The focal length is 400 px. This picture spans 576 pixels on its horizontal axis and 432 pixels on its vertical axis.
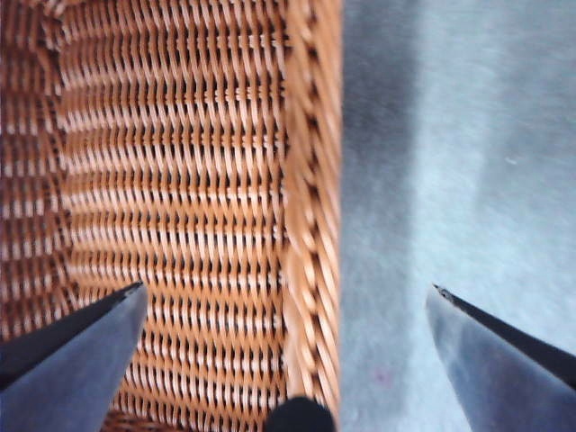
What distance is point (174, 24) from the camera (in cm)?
18.8

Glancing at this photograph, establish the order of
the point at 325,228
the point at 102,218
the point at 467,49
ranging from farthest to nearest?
the point at 102,218
the point at 467,49
the point at 325,228

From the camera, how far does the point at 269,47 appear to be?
0.588 feet

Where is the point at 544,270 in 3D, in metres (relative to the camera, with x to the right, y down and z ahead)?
(0.108, 0.024, 0.178)

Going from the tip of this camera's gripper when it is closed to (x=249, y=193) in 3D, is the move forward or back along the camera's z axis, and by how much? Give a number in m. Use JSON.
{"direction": "forward", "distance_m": 0.062}

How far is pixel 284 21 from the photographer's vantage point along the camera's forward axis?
177 mm

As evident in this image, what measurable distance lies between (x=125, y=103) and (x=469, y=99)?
0.161m

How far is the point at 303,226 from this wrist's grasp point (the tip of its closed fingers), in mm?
23

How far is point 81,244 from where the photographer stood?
0.227 metres

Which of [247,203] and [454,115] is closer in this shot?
[454,115]

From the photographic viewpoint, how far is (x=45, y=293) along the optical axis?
0.223 metres

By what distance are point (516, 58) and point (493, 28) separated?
0.015 m

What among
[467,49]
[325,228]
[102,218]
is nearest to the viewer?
[325,228]

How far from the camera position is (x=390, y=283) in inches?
7.77

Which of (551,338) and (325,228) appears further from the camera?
(551,338)

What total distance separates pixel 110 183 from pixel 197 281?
0.070 meters

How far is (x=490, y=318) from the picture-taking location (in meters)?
0.085

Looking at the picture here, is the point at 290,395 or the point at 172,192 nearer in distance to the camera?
the point at 290,395

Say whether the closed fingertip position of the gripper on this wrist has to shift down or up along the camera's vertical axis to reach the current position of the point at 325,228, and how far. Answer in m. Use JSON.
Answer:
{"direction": "up", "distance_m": 0.021}

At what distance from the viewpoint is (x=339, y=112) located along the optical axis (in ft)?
0.433

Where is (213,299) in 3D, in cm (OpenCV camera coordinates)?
(-4.2, 4.4, 21.0)

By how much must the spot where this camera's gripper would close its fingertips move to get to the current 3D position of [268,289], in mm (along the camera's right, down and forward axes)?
(-13, 12, 71)

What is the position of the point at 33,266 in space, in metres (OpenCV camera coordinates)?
(-0.139, 0.028, 0.217)

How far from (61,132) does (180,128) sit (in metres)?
0.072

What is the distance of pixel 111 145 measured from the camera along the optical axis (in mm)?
211

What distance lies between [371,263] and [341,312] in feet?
0.102

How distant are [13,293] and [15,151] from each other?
0.240 ft
